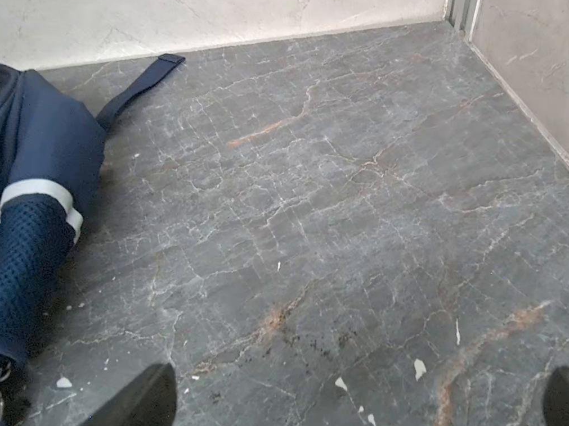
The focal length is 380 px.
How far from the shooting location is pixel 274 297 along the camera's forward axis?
0.272 metres

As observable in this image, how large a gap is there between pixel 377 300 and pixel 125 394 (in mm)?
192

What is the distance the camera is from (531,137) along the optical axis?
32.1 centimetres

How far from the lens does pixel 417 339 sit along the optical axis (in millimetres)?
239

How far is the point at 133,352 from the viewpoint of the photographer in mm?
268

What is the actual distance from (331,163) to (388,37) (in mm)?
221

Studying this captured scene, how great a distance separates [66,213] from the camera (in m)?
0.268

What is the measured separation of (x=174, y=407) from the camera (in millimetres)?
105

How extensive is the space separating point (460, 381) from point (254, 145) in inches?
9.73

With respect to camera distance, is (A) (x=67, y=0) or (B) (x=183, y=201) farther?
(A) (x=67, y=0)

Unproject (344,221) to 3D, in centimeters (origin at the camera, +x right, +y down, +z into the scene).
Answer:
(4.9, 0.5, 29.9)

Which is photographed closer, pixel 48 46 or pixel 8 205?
pixel 8 205

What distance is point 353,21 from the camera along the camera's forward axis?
48.1 cm

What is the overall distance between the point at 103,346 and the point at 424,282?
0.682 feet

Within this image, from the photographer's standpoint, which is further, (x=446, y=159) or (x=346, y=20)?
(x=346, y=20)

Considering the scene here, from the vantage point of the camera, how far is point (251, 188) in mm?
332

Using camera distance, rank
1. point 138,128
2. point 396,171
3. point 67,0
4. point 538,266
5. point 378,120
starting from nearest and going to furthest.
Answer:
point 538,266 < point 396,171 < point 378,120 < point 138,128 < point 67,0

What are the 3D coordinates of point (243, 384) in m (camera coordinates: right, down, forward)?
(-0.020, 0.092, 0.244)

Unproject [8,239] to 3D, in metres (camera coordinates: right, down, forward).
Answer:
(-0.145, 0.011, 0.245)

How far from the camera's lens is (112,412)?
8.8cm

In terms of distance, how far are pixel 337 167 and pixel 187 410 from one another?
0.193 metres

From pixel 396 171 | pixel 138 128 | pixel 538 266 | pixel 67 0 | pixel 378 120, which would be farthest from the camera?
pixel 67 0

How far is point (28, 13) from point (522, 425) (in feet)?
1.900
